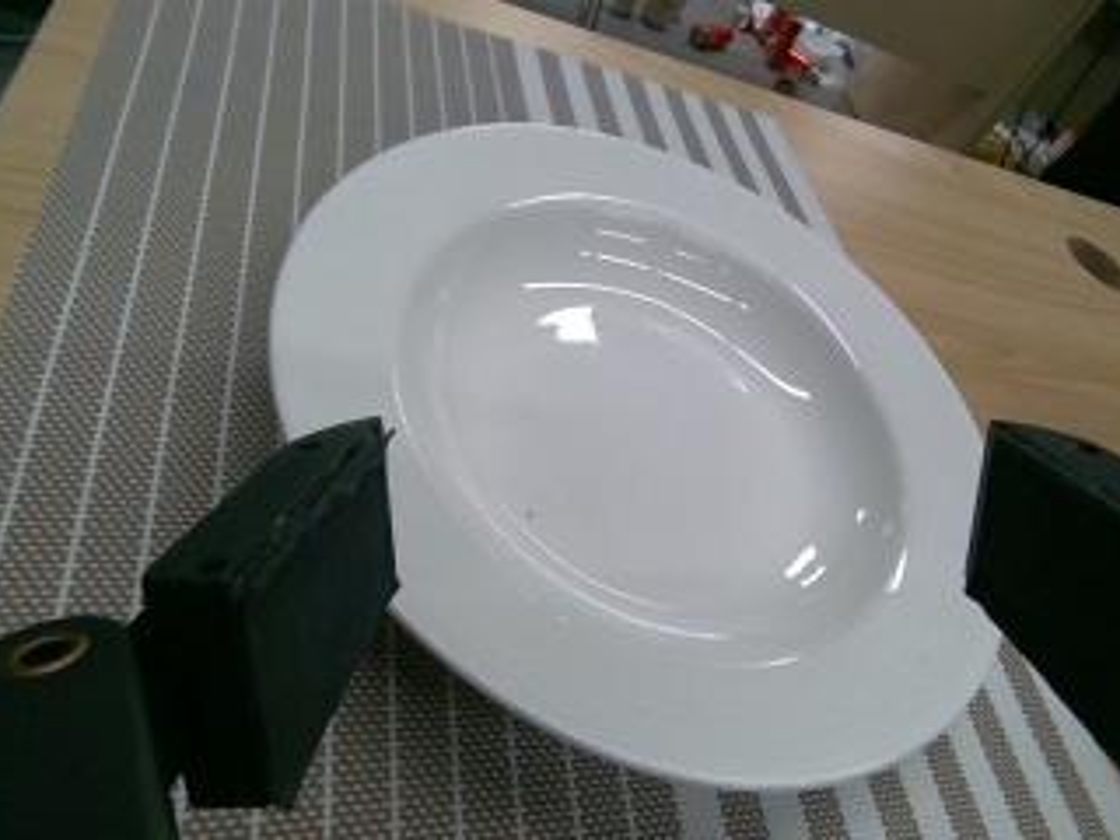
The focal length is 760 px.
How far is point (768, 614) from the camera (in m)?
0.20
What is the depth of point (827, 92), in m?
2.36
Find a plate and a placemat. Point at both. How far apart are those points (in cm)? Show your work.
Plate: at (684, 460), depth: about 23.8 cm
Placemat: at (253, 96), depth: about 25.8 cm
Gap in the image plane: about 19.1 cm
Depth gap = 25.8 - 23.8 = 2.0 cm
Straight-line distance = sqrt(gap in the image plane^2 + depth gap^2) = sqrt(19.1^2 + 2.0^2) = 19.2 cm
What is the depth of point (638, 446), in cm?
23.4
